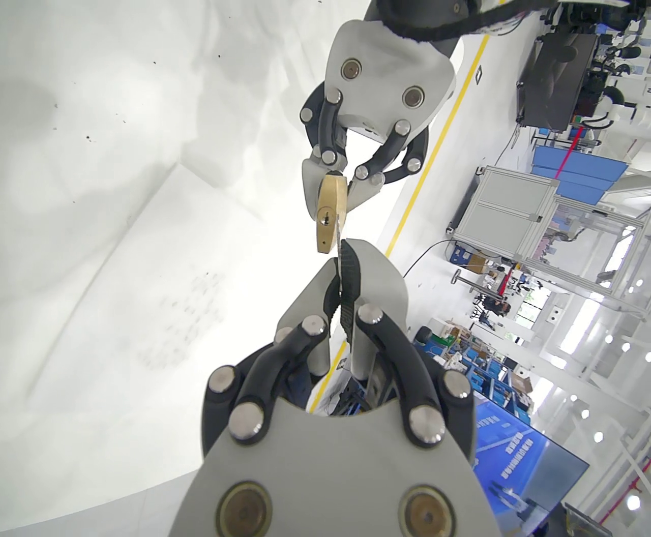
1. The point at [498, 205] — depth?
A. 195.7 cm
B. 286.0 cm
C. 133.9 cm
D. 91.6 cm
B
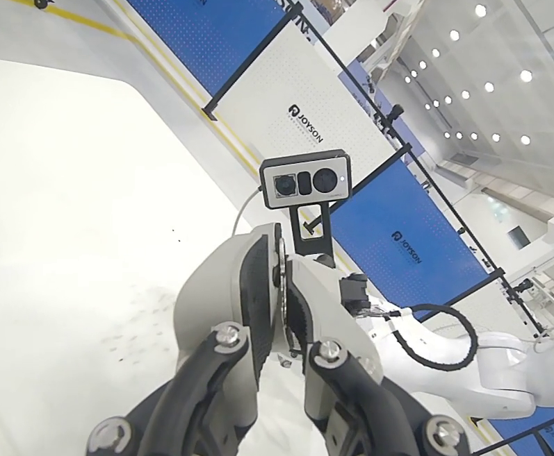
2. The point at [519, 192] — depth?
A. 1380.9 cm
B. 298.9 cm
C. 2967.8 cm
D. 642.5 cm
D
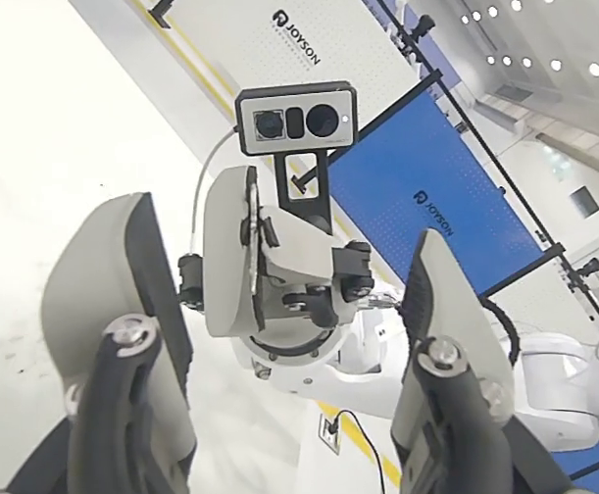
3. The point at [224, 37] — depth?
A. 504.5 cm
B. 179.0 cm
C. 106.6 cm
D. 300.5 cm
D
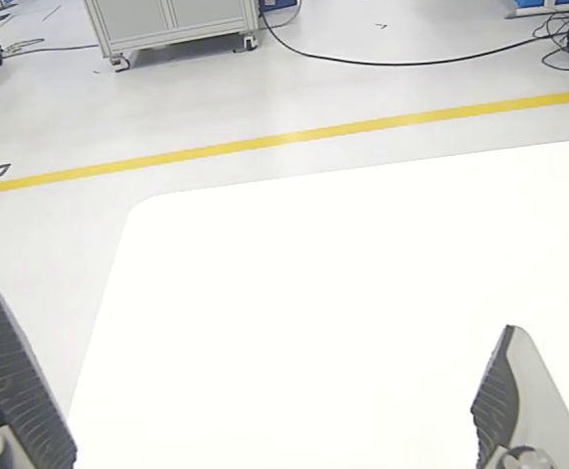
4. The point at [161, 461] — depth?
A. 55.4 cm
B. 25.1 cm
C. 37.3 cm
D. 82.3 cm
B
